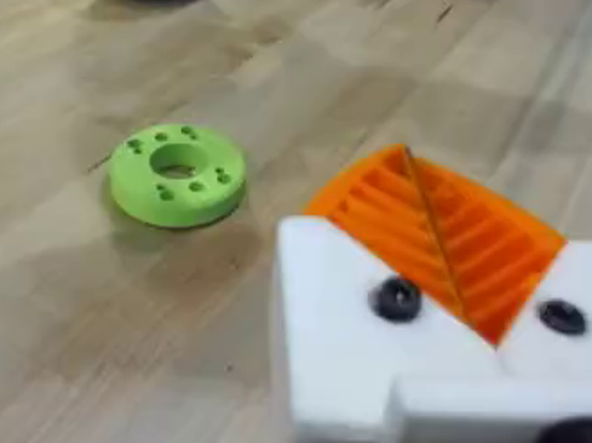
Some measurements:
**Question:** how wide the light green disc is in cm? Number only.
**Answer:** 8.5

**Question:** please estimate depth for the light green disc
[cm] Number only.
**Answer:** 44.2

